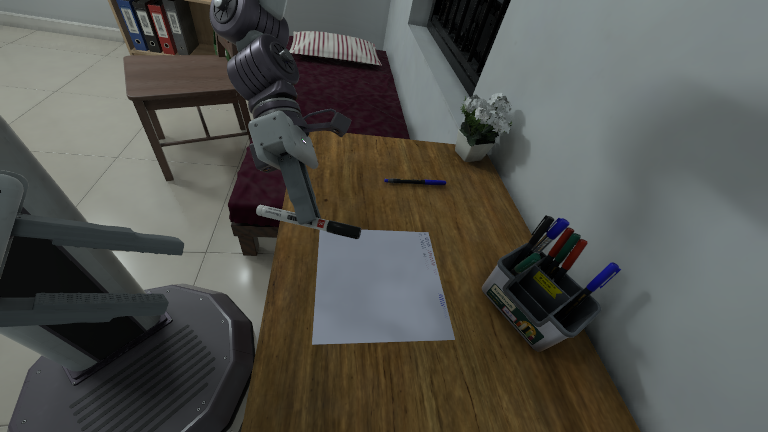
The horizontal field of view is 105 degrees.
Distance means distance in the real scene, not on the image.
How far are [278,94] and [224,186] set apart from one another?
4.572 feet

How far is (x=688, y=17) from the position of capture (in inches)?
14.94

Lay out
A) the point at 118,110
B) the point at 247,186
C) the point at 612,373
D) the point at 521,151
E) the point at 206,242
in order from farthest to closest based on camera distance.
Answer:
the point at 118,110 > the point at 206,242 > the point at 247,186 > the point at 521,151 > the point at 612,373

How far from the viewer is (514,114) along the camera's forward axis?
28.66 inches

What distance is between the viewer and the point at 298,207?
0.383 metres

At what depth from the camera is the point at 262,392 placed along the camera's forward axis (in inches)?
14.16

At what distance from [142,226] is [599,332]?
1676mm

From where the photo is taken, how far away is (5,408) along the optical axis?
0.854 m

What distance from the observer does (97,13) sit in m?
2.322

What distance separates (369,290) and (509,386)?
24.1cm

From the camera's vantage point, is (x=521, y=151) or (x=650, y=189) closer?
(x=650, y=189)

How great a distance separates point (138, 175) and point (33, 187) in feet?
4.266

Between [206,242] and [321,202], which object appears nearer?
[321,202]

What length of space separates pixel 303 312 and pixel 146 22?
2.780m

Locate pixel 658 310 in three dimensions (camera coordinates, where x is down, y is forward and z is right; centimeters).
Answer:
(12.7, 39.7, 36.8)

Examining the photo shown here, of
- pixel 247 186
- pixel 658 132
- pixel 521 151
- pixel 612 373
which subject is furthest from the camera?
pixel 247 186

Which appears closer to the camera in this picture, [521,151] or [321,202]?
[321,202]

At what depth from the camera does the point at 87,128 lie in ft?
5.570

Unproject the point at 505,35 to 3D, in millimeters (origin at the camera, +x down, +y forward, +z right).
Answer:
(-478, 783, 322)

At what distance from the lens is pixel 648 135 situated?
420mm

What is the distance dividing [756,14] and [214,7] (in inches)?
24.90

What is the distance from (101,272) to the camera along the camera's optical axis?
0.619 meters

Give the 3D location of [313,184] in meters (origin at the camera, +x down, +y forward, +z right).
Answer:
(-0.066, 0.623, -0.149)
